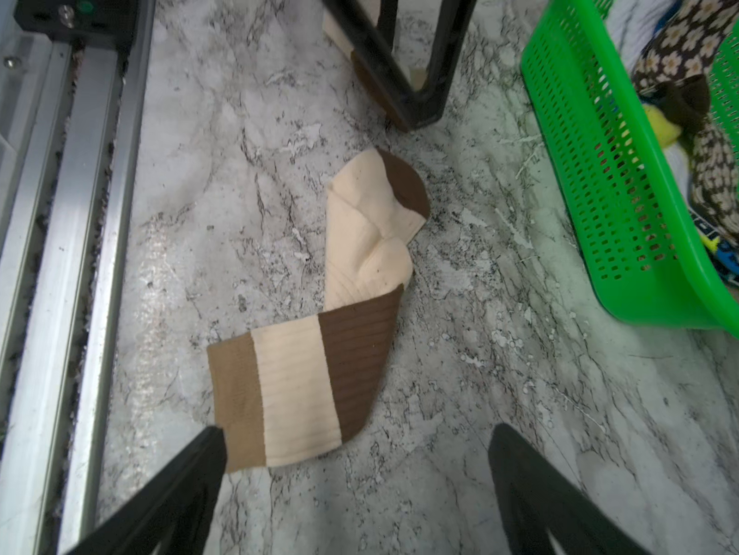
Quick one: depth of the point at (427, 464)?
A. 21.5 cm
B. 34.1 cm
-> A
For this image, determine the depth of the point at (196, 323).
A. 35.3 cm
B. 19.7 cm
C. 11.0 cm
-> B
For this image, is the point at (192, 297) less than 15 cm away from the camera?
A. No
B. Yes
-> A
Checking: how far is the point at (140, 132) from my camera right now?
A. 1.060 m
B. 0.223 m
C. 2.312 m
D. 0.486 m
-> B
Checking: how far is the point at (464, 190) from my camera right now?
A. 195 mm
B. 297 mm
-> B
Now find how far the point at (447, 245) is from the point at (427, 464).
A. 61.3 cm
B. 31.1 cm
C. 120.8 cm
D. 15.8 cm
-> D
